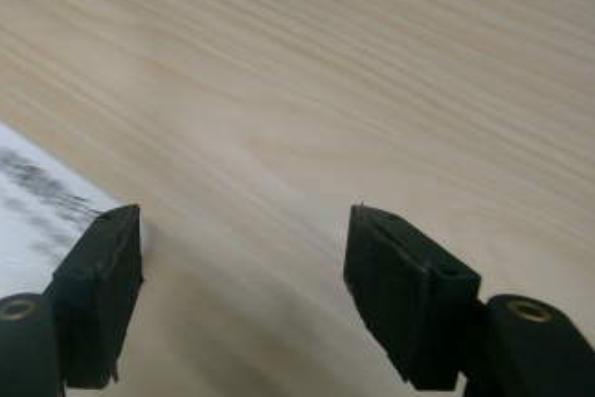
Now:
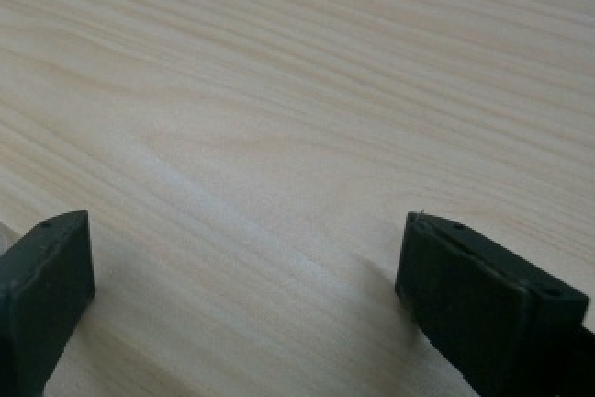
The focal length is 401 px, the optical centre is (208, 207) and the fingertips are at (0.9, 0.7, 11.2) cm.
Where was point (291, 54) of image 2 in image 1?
[371, 71]
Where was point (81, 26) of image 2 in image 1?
[186, 29]
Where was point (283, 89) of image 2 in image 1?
[364, 105]
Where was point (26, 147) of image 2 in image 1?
[145, 144]
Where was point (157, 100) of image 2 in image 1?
[256, 107]
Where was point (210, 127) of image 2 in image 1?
[301, 137]
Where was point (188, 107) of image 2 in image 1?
[282, 116]
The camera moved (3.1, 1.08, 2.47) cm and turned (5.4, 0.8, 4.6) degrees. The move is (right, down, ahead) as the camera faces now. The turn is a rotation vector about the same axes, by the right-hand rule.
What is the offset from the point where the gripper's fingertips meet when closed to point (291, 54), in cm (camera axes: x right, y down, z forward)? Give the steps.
Match in image 1: (371, 71)
Lens distortion: small
With the camera's turn undone = (371, 71) rotated by (-5.4, -0.8, -4.6) degrees = (351, 101)
Parallax in x = 351 − 291 = 60 px
Pixels from centre = 351 − 208 = 143 px
Depth = (focal length × move right − pixels from centre × move ahead) / parallax = (401 × 3.1 − 143 × 2.47) / 60 = (1243.1 − 353.21) / 60 = 889.89 / 60 = 14.8 cm
Right of the camera = (x − centre x) × depth / focal length = (291 − 208) × 14.8 / 401 = 3.1 cm
Down from the camera = (y − centre y) × depth / focal length = (54 − 207) × 14.8 / 401 = -5.6 cm
Offset = (right, down, depth) − fingertips = (3.1, -5.6, 14.8) − (0.9, 0.7, 11.2) = (2.2, -6.3, 3.6) cm
Between the fingers? no
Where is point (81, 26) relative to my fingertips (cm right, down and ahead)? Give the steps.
Match in image 1: (186, 29)
Lens distortion: small
With the camera's turn undone = (186, 29) rotated by (-5.4, -0.8, -4.6) degrees = (169, 75)
Parallax in x = 169 − 81 = 88 px
Pixels from centre = 169 − 208 = -39 px
Depth = (focal length × move right − pixels from centre × move ahead) / parallax = (401 × 3.1 − (-39) × 2.47) / 88 = (1243.1 − (-96.33)) / 88 = 1339.43 / 88 = 15.2 cm
Right of the camera = (x − centre x) × depth / focal length = (81 − 208) × 15.2 / 401 = -4.8 cm
Down from the camera = (y − centre y) × depth / focal length = (26 − 207) × 15.2 / 401 = -6.9 cm
Offset = (right, down, depth) − fingertips = (-4.8, -6.9, 15.2) − (0.9, 0.7, 11.2) = (-5.7, -7.6, 4.0) cm
Between the fingers? no
